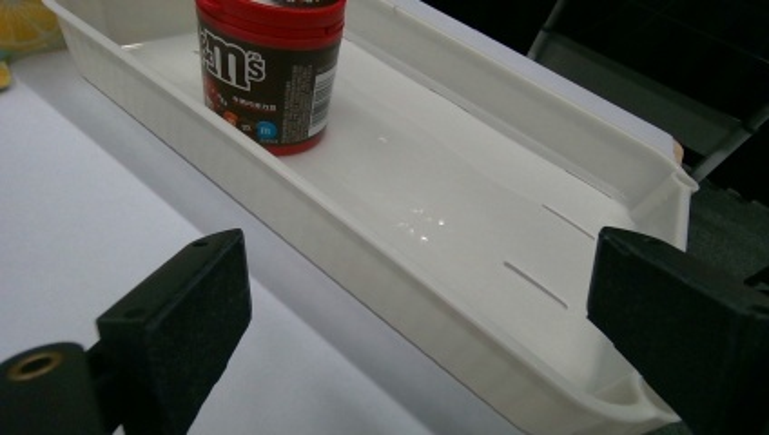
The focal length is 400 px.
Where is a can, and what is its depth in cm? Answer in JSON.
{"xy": [271, 40], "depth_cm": 16.0}
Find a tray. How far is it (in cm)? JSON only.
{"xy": [474, 167], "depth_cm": 24.9}
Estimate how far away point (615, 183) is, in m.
0.266
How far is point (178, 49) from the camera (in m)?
0.251
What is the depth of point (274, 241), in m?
0.173
